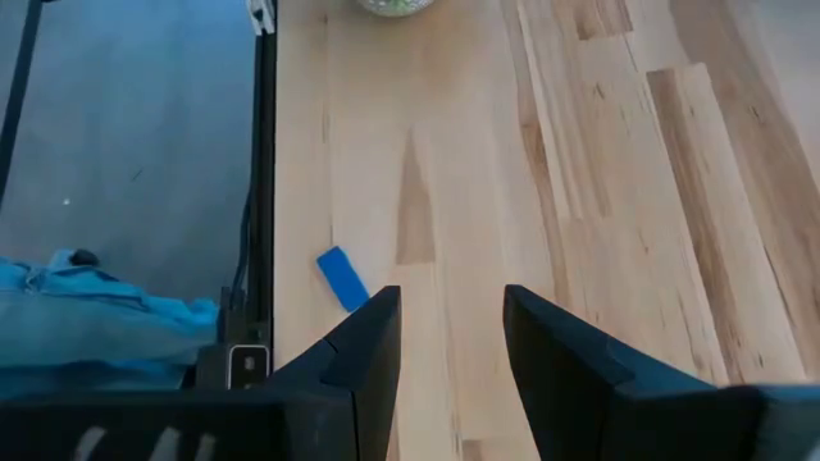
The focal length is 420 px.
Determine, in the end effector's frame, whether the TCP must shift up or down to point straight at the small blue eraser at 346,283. Down.
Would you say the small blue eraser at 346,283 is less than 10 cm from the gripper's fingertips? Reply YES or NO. NO.
